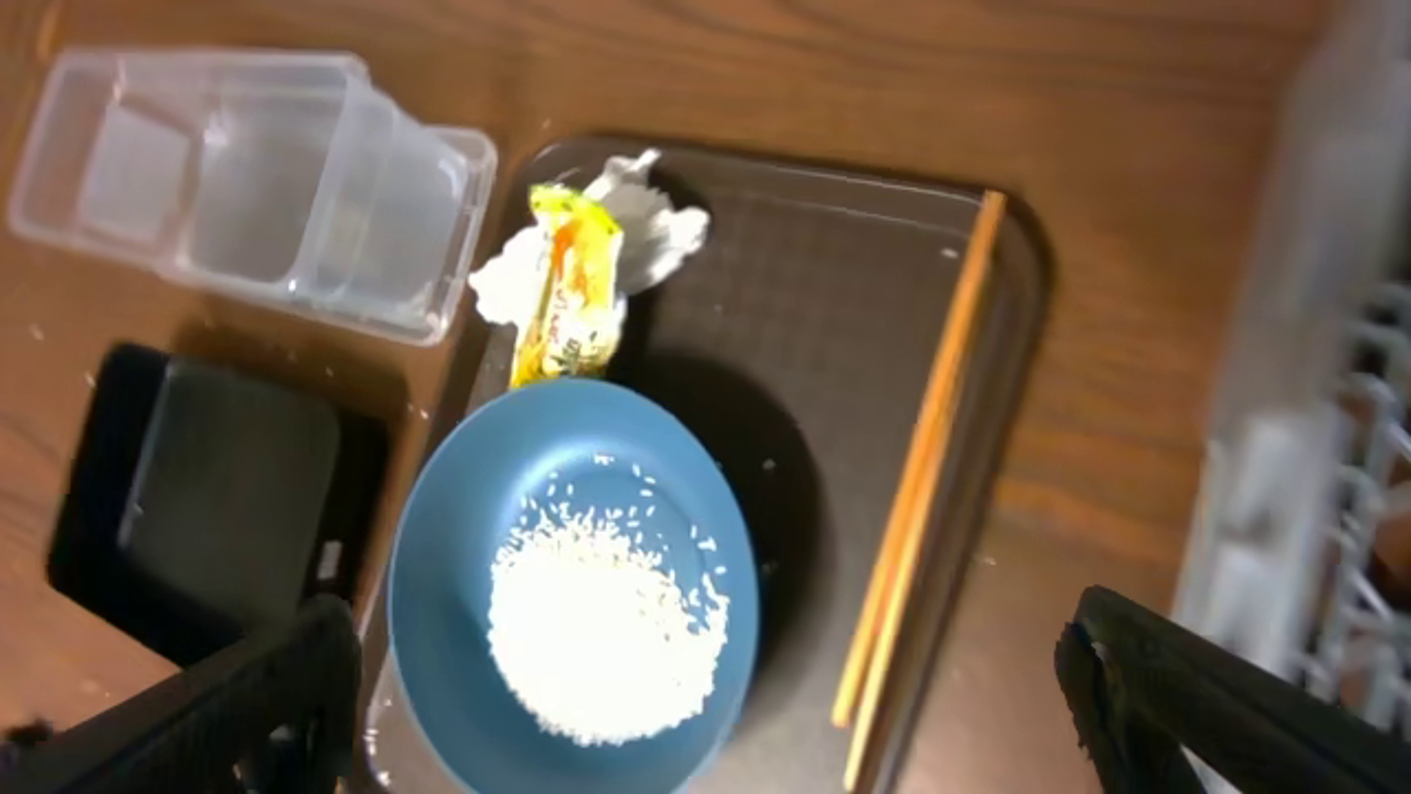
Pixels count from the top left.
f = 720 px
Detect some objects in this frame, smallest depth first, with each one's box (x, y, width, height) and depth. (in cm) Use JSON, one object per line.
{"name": "wooden chopstick", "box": [831, 192, 174, 600], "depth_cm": 31.1}
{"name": "dark gray tray", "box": [366, 139, 681, 655], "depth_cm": 35.1}
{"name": "yellow wrapper", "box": [509, 185, 113, 203], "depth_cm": 38.0}
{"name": "blue bowl", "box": [388, 379, 370, 415], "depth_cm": 38.0}
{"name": "black plastic container", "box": [49, 344, 339, 322], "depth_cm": 52.2}
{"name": "clear plastic container", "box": [9, 51, 487, 293], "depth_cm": 53.7}

